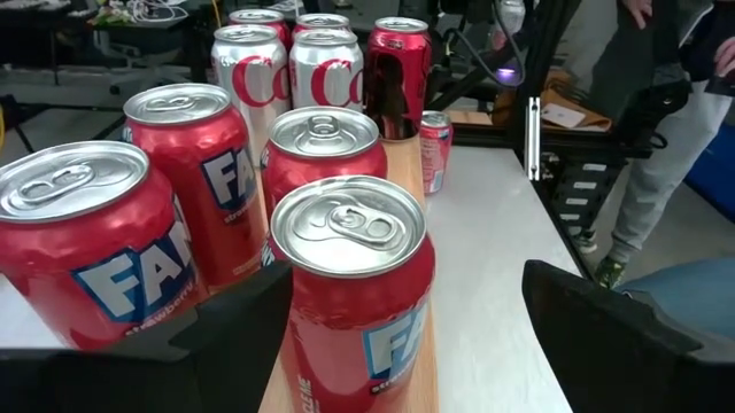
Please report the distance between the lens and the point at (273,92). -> Approximately 32.6 cm.
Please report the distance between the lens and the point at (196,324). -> Approximately 6.8 cm.
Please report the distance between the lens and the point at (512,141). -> Approximately 74.5 cm.
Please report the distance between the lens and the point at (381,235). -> Approximately 12.6 cm.
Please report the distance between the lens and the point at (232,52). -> Approximately 30.2 cm.
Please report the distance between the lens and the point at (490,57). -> Approximately 69.4 cm.
